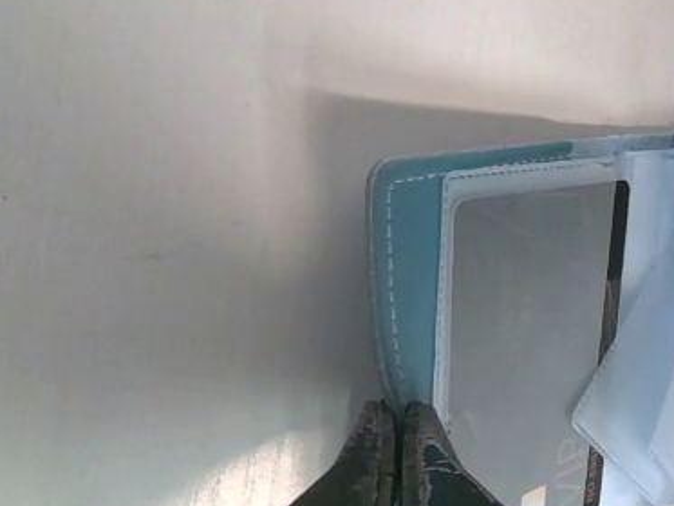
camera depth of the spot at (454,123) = 158 millimetres
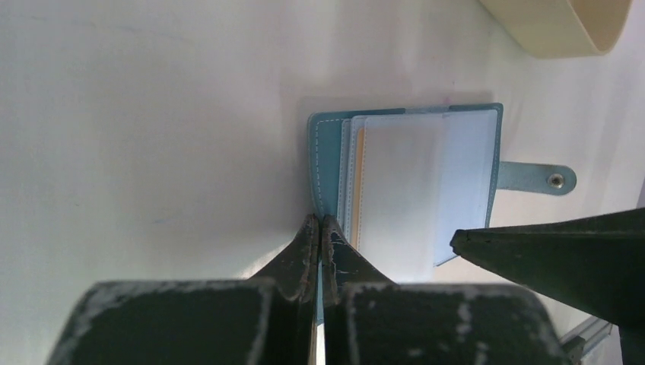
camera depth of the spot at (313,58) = 137 millimetres
